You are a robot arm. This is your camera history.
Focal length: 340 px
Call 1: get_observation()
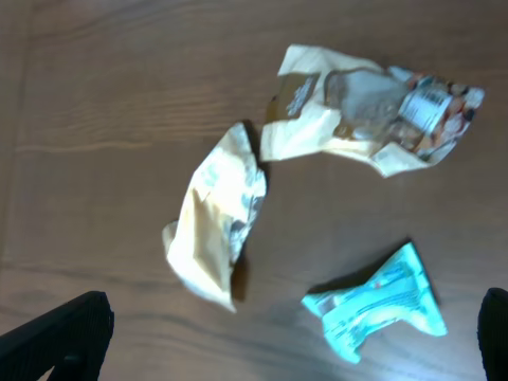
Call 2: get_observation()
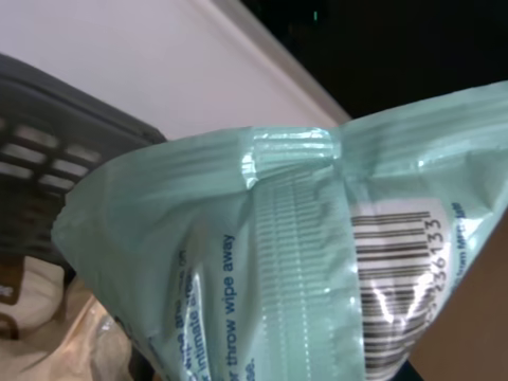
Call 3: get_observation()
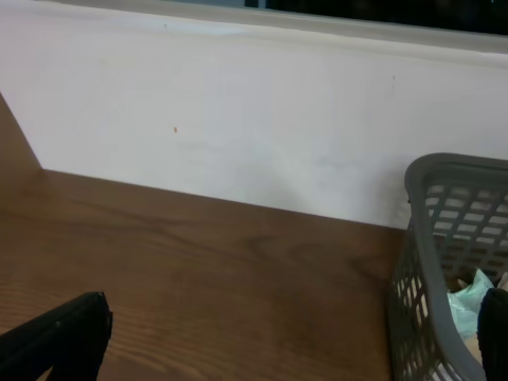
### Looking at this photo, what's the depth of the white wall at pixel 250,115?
0.591 metres

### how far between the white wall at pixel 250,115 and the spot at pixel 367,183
0.251 metres

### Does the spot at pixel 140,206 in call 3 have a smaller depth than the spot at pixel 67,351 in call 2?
No

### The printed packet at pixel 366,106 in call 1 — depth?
0.359 metres

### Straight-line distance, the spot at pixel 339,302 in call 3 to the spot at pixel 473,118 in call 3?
0.364 metres

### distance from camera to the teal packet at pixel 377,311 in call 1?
0.311 metres

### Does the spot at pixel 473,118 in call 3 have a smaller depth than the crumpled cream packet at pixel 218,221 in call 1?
No

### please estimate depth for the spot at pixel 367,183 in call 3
0.634 metres

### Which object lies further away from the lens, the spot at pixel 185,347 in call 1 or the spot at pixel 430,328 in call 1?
The spot at pixel 185,347 in call 1

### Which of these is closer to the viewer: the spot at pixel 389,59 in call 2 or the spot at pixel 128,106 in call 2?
The spot at pixel 128,106 in call 2

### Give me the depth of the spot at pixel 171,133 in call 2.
0.474 metres

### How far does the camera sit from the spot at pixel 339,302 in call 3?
0.584 metres

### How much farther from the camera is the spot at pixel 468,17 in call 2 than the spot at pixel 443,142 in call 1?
0.134 metres

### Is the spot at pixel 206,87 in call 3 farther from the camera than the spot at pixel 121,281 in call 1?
Yes

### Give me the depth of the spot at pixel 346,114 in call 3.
0.546 metres

